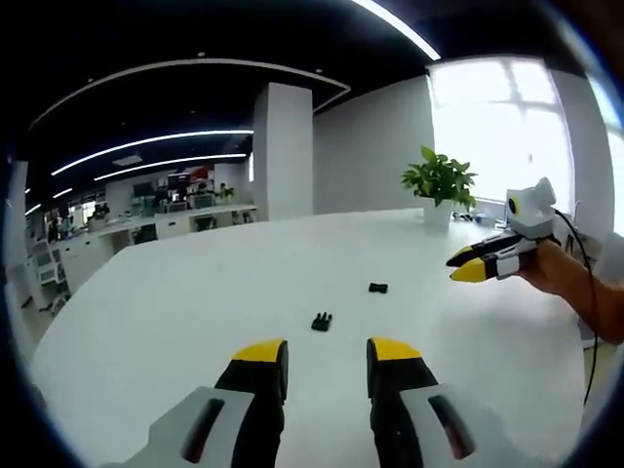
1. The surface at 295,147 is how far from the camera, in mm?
2503 millimeters
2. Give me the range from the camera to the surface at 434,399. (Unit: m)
0.047 meters
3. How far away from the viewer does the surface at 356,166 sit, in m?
2.871 meters
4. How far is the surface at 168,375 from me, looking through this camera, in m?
0.129 meters
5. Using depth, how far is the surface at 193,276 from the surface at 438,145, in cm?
254.2 centimeters
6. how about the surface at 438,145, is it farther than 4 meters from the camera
no
